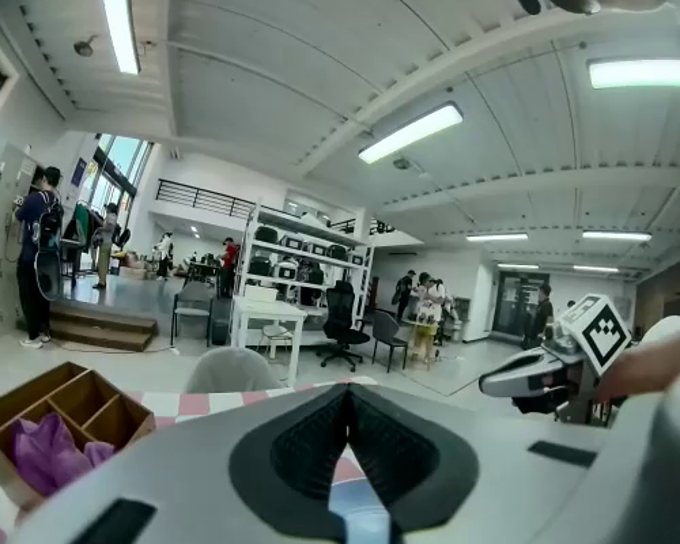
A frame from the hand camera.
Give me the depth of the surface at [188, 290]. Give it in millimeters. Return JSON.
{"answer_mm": 2461}
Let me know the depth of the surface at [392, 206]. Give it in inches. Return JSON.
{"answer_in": 157.1}
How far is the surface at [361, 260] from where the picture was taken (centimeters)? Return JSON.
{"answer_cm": 359.3}
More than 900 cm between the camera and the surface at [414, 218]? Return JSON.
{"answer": false}
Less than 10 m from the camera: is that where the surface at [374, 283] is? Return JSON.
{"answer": true}
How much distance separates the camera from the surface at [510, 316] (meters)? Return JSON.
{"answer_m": 4.762}
